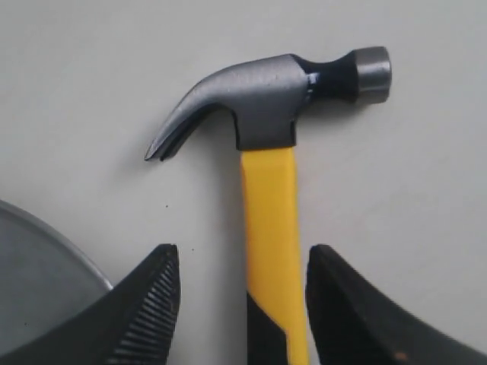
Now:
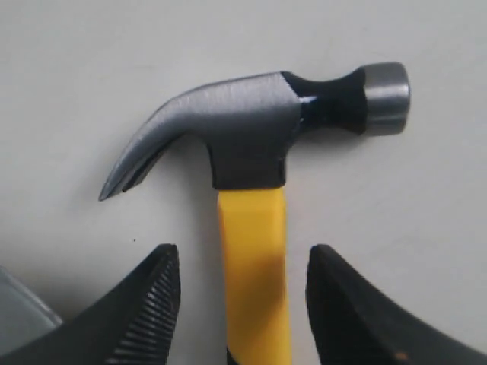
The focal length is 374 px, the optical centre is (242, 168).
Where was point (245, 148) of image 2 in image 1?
[263, 114]
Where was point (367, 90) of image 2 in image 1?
[358, 65]
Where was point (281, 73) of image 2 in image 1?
[290, 55]
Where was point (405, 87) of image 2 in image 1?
[387, 63]
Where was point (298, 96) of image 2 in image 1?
[305, 72]
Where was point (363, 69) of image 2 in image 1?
[355, 52]
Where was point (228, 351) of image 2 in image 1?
[248, 294]
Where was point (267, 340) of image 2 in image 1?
[280, 279]
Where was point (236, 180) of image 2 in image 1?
[256, 141]
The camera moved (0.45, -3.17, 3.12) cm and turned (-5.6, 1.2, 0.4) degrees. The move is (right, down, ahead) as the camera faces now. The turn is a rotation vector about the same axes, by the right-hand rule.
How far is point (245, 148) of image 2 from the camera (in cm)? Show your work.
Same point in image 1: (263, 114)
Lens distortion: small
With the camera's turn undone = (263, 114) rotated by (5.6, -1.2, -0.4) degrees = (255, 76)
Disparity in y = 76 - 148 = -72 px
Pixels from centre = 76 - 168 = -92 px
Depth = (focal length * move down - pixels from centre * move ahead) / disparity = (374 * (-3.17) - (-92) * 3.12) / (-72) = (-1185.58 - (-287.04)) / (-72) = -898.54 / (-72) = 12.5 cm
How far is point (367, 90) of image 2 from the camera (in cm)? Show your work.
Same point in image 1: (358, 65)
Lens distortion: small
With the camera's turn undone = (358, 65) rotated by (5.6, -1.2, -0.4) degrees = (352, 24)
Disparity in y = 24 - 90 = -66 px
Pixels from centre = 24 - 168 = -144 px
Depth = (focal length * move down - pixels from centre * move ahead) / disparity = (374 * (-3.17) - (-144) * 3.12) / (-66) = (-1185.58 - (-449.28)) / (-66) = -736.3 / (-66) = 11.2 cm
